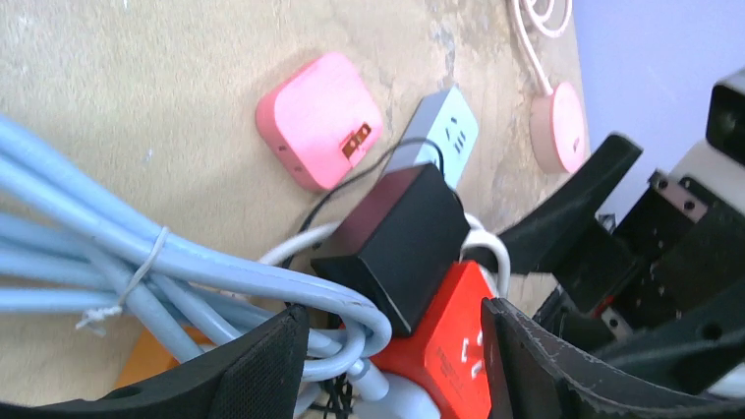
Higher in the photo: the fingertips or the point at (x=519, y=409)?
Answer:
The fingertips.
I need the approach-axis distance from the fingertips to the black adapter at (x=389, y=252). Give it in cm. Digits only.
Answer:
2.6
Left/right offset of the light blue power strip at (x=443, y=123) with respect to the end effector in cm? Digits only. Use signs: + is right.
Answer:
2.2
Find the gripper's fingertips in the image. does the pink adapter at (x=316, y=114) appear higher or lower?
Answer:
Higher.
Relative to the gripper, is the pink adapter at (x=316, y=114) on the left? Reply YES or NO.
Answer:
YES.
